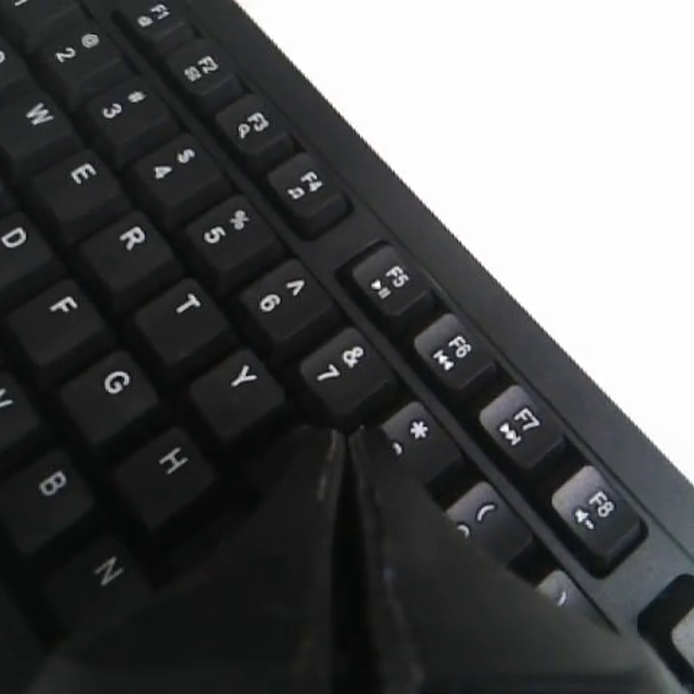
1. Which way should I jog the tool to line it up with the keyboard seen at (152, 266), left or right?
Left
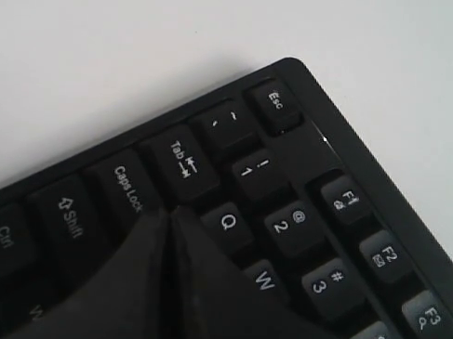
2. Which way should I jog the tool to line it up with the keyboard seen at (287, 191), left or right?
Right
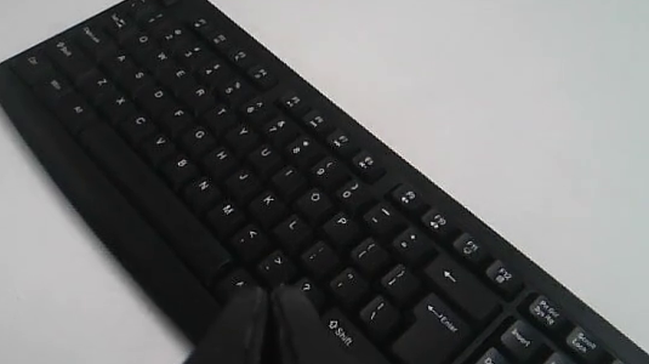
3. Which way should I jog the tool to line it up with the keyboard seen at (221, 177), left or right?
Left
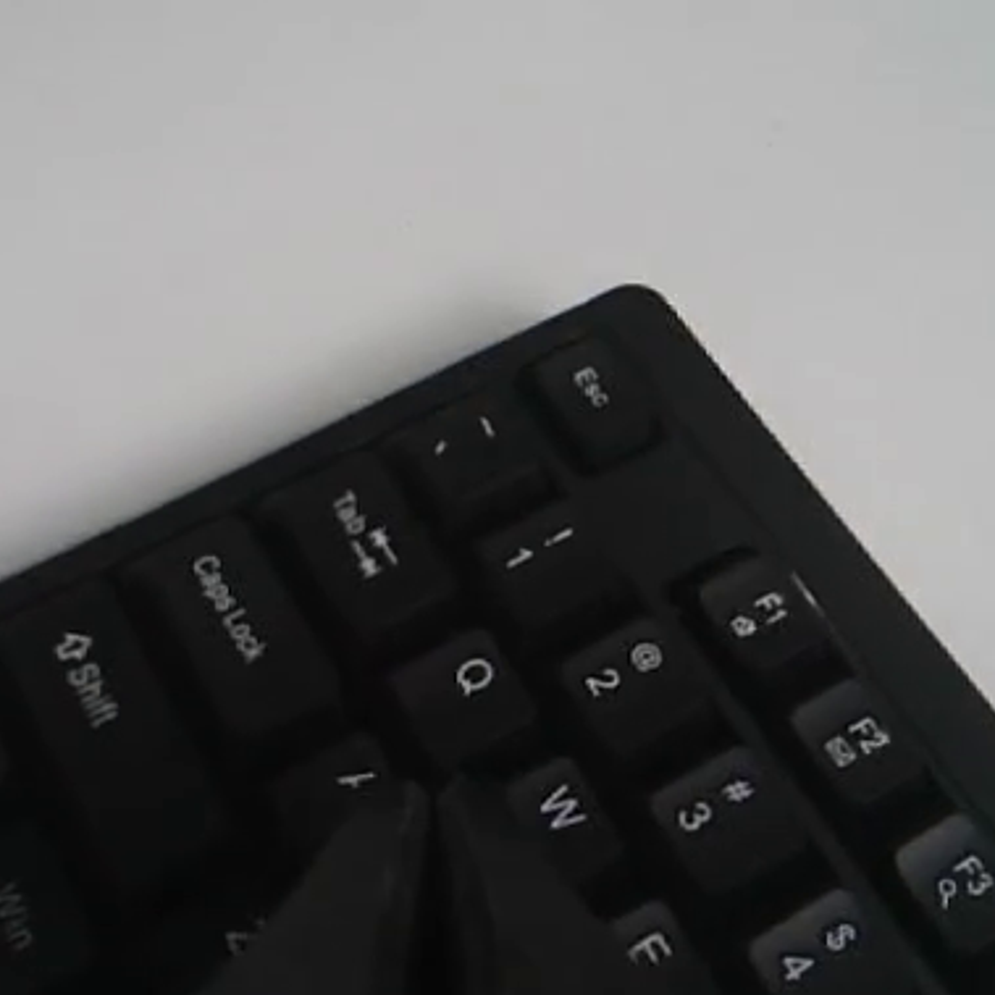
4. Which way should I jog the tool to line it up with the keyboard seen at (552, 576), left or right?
Right
